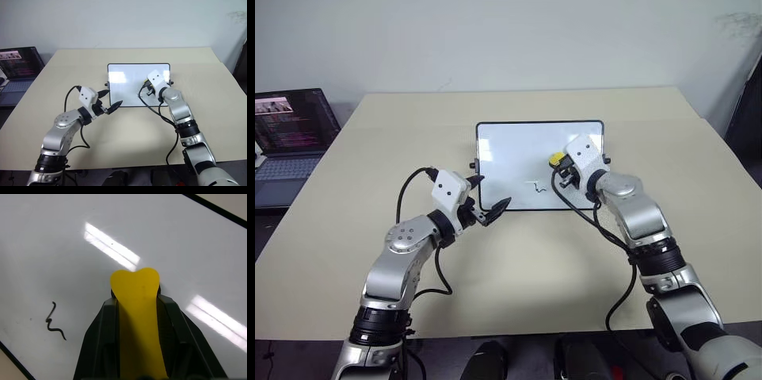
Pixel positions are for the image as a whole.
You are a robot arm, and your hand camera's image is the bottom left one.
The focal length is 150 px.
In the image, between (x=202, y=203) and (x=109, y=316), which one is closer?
(x=109, y=316)

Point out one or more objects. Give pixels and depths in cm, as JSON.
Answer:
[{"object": "squiggle", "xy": [49, 320], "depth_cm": 12.1}]

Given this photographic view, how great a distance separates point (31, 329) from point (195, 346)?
121mm

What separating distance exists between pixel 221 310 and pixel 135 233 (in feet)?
0.275

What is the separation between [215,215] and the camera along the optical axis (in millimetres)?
111

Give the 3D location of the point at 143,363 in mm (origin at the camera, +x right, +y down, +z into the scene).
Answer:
(12, 43, 85)

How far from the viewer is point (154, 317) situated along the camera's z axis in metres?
0.090

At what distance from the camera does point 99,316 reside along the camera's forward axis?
0.073m

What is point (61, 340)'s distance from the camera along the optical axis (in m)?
0.118

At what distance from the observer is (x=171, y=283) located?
112mm

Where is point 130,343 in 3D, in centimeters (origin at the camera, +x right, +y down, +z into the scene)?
(0.5, 3.3, 8.7)

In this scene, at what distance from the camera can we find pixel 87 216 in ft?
0.416

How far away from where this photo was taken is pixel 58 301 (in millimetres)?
122

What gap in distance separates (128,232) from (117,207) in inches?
0.93

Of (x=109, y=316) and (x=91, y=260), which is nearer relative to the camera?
(x=109, y=316)

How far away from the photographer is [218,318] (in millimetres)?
104

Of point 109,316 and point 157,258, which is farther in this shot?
point 157,258
